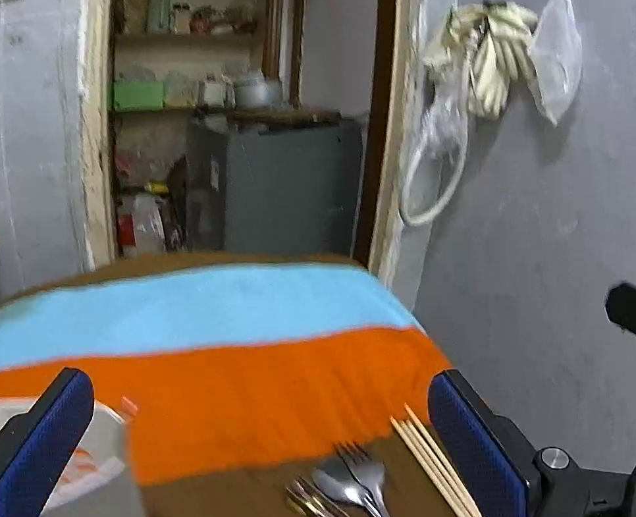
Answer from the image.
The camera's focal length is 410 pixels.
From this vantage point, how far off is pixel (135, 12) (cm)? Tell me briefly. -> Somewhere near 155 cm.
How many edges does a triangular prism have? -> A triangular prism has nine edges.
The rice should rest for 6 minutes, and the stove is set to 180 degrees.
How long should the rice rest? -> The rice should rest for 6 minutes.
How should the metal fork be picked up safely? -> By its handle, avoiding the tines.
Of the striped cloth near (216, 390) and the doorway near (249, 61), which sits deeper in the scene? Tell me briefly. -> The doorway lies farther out.
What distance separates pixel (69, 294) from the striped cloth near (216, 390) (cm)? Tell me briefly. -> About 25 cm apart.
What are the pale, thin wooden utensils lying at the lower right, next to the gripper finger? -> Chopsticks
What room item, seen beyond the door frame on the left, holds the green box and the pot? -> Shelf
